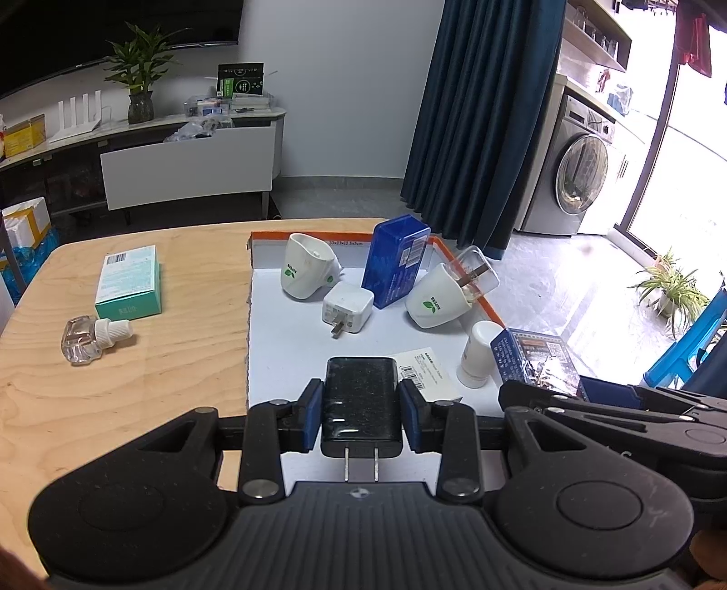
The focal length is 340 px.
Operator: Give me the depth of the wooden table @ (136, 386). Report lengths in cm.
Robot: 23.8
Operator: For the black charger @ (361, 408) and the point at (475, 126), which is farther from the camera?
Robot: point at (475, 126)
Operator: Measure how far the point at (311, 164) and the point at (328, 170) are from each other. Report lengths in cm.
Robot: 9.7
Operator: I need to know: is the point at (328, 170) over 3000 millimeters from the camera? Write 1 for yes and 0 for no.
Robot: 0
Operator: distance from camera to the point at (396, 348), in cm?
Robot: 32.2
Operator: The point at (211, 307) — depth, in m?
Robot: 0.329
